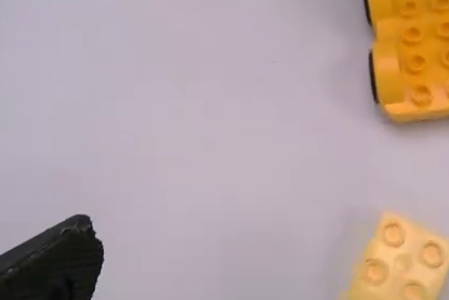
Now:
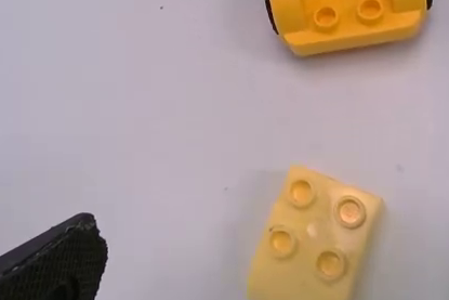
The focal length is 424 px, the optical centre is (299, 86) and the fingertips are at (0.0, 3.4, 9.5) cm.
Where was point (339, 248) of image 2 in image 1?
[422, 281]
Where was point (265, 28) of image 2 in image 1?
[364, 95]
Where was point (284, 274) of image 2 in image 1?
[376, 297]
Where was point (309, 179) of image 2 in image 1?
[399, 223]
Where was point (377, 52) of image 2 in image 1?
out of view
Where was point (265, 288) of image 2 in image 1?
out of view
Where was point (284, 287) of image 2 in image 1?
out of view
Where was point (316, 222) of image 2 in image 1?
[404, 258]
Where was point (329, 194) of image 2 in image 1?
[415, 237]
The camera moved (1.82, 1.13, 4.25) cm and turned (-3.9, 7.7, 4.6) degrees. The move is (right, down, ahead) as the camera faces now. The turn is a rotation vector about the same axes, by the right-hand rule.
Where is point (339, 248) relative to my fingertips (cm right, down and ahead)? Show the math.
Same point in image 1: (422, 281)
Lens distortion: small
With the camera's turn undone = (422, 281) rotated by (3.9, -7.7, -4.6) degrees = (373, 234)
Disparity in x = 373 - 339 = 34 px
Pixels from centre = 373 - 299 = 74 px
Depth = (focal length * move right - pixels from centre * move ahead) / disparity = (424 * 1.82 - 74 * 4.25) / 34 = (771.68 - 314.5) / 34 = 457.18 / 34 = 13.4 cm
Right of the camera = (x - centre x) * depth / focal length = (339 - 299) * 13.4 / 424 = 1.3 cm
Down from the camera = (y - centre y) * depth / focal length = (248 - 86) * 13.4 / 424 = 5.1 cm
From the fingertips = (right, down, depth) - fingertips = (1.3, 5.1, 13.4) - (0.0, 3.4, 9.5) = (1.3, 1.7, 3.9) cm
Would closing now pinch that exact spot? no
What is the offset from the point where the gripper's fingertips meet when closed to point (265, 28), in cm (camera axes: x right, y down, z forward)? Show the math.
Same point in image 1: (364, 95)
Lens distortion: small
With the camera's turn undone = (364, 95) rotated by (3.9, -7.7, -4.6) degrees = (306, 63)
Disparity in x = 306 - 265 = 41 px
Pixels from centre = 306 - 299 = 7 px
Depth = (focal length * move right - pixels from centre * move ahead) / disparity = (424 * 1.82 - 7 * 4.25) / 41 = (771.68 - 29.75) / 41 = 741.93 / 41 = 18.1 cm
Right of the camera = (x - centre x) * depth / focal length = (265 - 299) * 18.1 / 424 = -1.5 cm
Down from the camera = (y - centre y) * depth / focal length = (28 - 86) * 18.1 / 424 = -2.5 cm
From the fingertips = (right, down, depth) - fingertips = (-1.5, -2.5, 18.1) - (0.0, 3.4, 9.5) = (-1.5, -5.9, 8.6) cm
Would closing now pinch that exact spot? no
